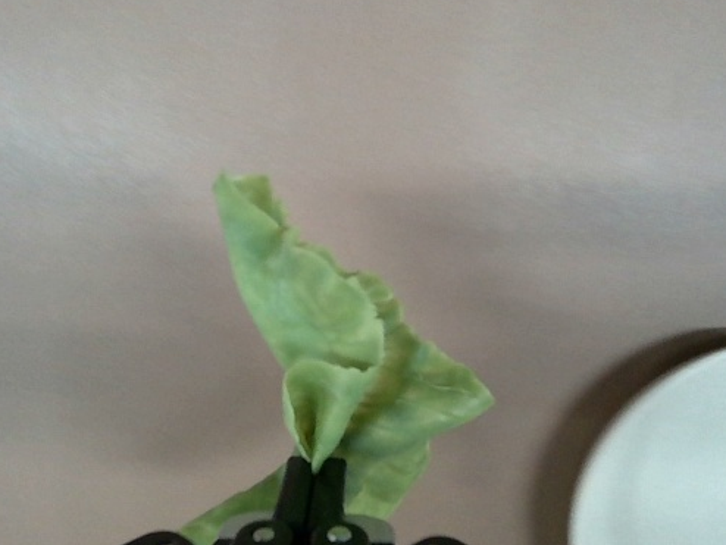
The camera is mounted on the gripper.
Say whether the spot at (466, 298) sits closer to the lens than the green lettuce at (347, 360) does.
No.

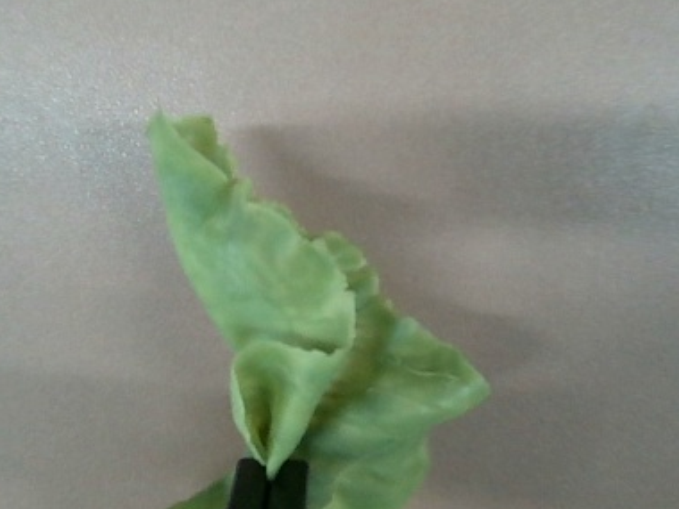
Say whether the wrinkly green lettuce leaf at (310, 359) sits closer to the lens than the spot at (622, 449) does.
Yes.

